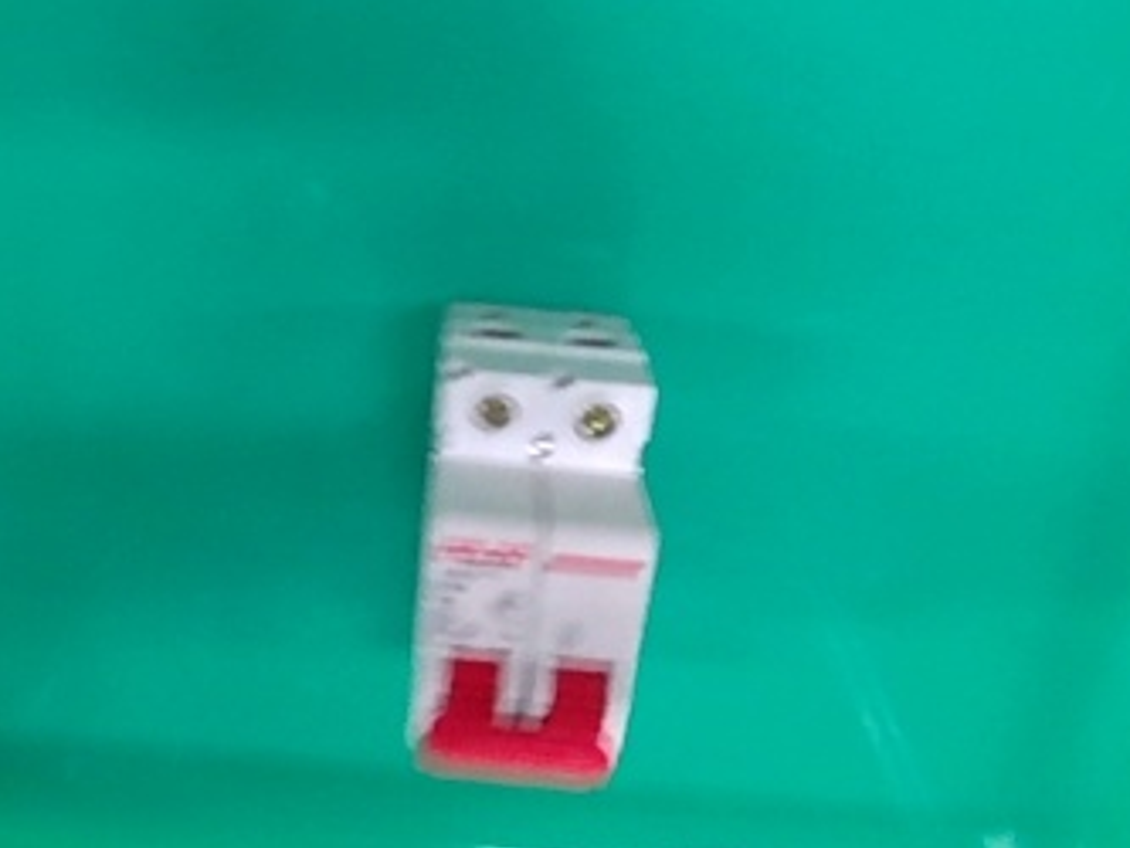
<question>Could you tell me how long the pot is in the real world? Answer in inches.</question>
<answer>I can't find the pot in this picture.</answer>
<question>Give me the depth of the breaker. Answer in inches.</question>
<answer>Approximately 8 inches.</answer>
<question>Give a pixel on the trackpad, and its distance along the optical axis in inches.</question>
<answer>I can't see the trackpad here.</answer>
